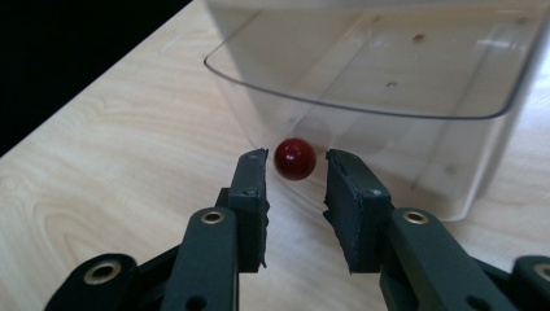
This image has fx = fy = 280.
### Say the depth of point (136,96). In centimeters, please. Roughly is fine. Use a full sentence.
Looking through the camera, point (136,96) is about 32 cm away.

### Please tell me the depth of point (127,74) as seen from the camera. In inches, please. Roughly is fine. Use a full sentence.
Looking through the camera, point (127,74) is about 15 in away.

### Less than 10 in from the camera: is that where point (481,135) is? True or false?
true

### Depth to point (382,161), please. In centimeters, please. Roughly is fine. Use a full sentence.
Looking through the camera, point (382,161) is about 16 cm away.

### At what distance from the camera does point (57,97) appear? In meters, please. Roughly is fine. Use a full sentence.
The distance from the camera to point (57,97) is 0.42 m.

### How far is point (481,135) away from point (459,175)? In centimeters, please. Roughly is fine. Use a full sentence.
A string stretched from point (481,135) to point (459,175) would measure 3 cm.

